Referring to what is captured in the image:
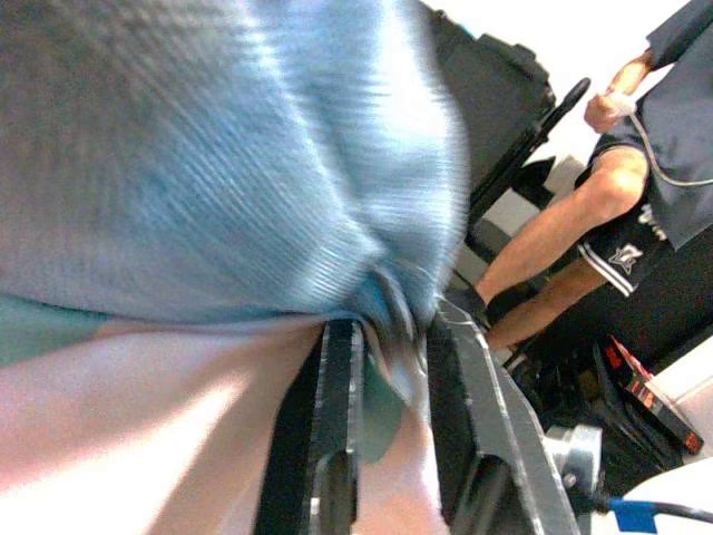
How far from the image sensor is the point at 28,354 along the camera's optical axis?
3.44 inches

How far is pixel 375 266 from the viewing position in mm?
86

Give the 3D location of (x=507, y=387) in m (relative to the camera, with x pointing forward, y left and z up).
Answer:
(0.077, -0.025, -0.020)

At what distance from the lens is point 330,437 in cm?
6.9

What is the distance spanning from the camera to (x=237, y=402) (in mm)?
92

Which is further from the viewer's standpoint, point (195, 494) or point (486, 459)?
point (195, 494)

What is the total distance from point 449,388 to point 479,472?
1.7 centimetres

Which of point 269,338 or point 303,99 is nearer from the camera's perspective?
point 303,99

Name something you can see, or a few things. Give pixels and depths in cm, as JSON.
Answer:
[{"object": "person", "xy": [602, 213], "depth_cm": 90.8}, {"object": "fabric", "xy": [390, 313], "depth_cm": 9.1}]

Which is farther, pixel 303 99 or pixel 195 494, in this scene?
pixel 195 494

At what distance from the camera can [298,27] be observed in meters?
0.061

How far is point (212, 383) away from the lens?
91mm

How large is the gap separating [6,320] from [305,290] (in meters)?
0.060

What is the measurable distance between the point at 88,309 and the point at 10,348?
0.050 feet

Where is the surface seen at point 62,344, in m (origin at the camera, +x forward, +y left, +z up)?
(0.090, 0.060, -0.015)

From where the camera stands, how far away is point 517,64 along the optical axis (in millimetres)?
925

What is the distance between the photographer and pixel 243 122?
0.061 meters

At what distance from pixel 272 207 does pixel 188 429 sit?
0.051 metres
